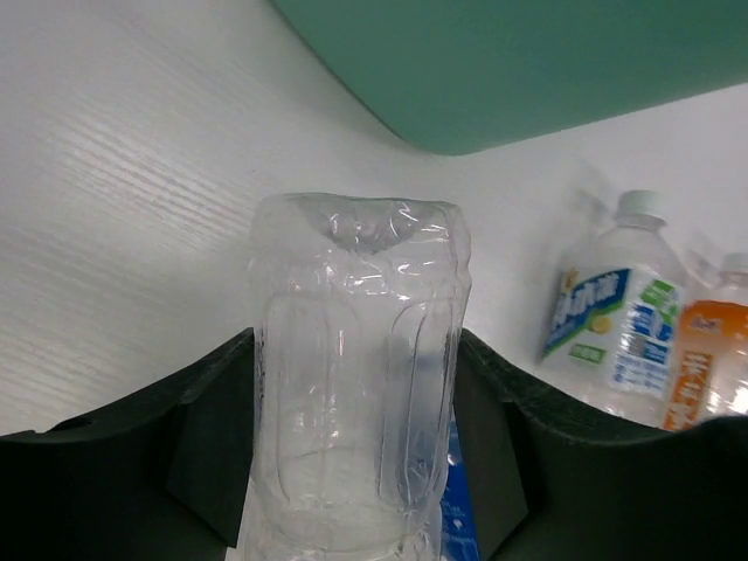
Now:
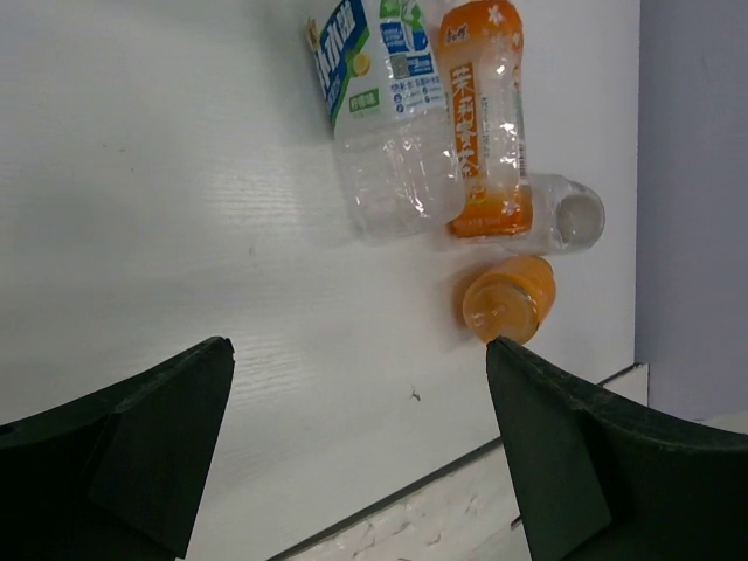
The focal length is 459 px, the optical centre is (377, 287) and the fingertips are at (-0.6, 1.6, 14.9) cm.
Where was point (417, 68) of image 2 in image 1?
[651, 354]
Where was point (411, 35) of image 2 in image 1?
[660, 326]
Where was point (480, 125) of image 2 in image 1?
[700, 416]
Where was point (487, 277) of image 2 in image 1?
out of view
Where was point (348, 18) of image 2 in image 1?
[609, 286]
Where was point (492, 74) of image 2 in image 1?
[732, 375]
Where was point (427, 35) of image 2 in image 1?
[674, 327]
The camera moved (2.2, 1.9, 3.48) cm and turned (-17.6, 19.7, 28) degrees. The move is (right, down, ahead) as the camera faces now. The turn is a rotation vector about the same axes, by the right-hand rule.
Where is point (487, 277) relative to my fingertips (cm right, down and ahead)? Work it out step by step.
Match in image 1: out of view, so can't triangulate
Estimated depth ≈ 36.7 cm
Right of the camera = (x - centre x) · depth / focal length = (487 - 377) · 36.7 / 459 = 8.8 cm
Down from the camera = (y - centre y) · depth / focal length = (277 - 287) · 36.7 / 459 = -0.8 cm
From the fingertips = (right, down, depth) - fingertips = (8.8, -0.8, 36.7) - (-0.6, 1.6, 14.9) = (9.4, -2.4, 21.8) cm
Between the fingers? no
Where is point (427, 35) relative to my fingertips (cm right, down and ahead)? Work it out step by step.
Match in image 1: (674, 327)
Lens distortion: small
Without the rotation = (674, 327) rotated by (17.6, -19.7, -28) degrees = (453, 95)
Parallax in y = 95 - 35 = 60 px
Pixels from centre = 95 - 287 = -192 px
Depth = (focal length · move down - pixels from centre · move ahead) / parallax = (459 · 1.9 - (-192) · 3.48) / 60 = (872.1 - (-668.16)) / 60 = 1540.26 / 60 = 25.7 cm
Right of the camera = (x - centre x) · depth / focal length = (427 - 377) · 25.7 / 459 = 2.8 cm
Down from the camera = (y - centre y) · depth / focal length = (35 - 287) · 25.7 / 459 = -14.1 cm
From the fingertips = (right, down, depth) - fingertips = (2.8, -14.1, 25.7) - (-0.6, 1.6, 14.9) = (3.4, -15.7, 10.8) cm
Between the fingers? no
